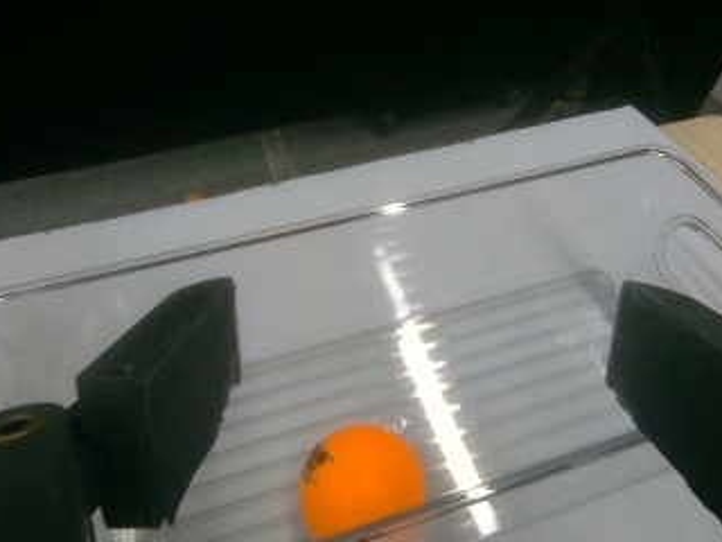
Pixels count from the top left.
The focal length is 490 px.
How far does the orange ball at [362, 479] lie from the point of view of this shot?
5.6 inches
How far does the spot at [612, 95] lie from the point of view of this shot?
51.0 inches
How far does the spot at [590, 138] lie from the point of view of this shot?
12.2 inches
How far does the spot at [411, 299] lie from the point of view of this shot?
8.9 inches
